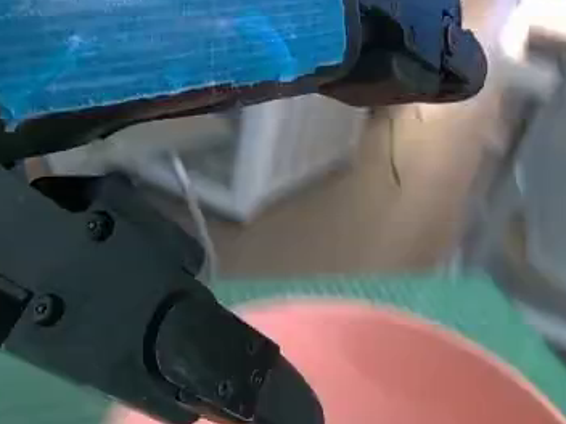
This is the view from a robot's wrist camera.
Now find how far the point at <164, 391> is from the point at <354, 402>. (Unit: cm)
26.1cm.
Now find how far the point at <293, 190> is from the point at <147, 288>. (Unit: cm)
166.0cm.
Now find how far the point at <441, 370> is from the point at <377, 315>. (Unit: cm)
4.5cm.
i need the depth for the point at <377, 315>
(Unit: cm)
33.5cm.
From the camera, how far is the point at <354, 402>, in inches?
13.2in.
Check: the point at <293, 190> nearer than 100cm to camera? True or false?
False.
